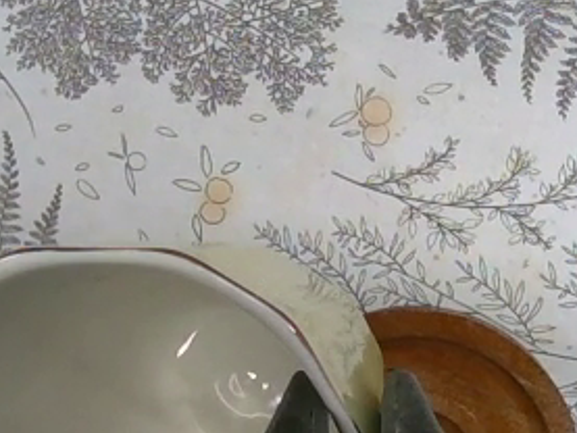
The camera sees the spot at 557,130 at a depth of 0.268 m.
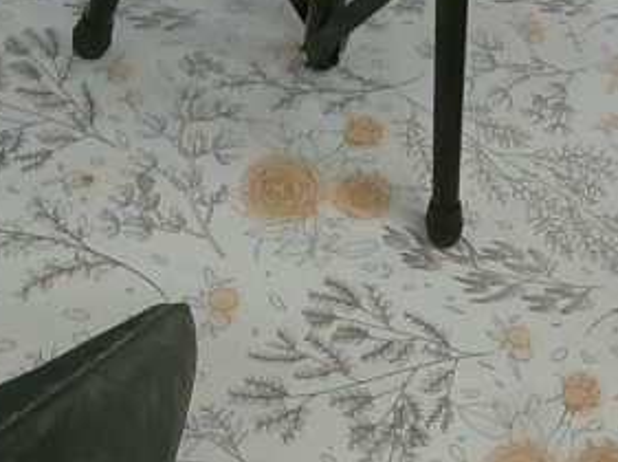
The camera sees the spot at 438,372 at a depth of 0.392 m.
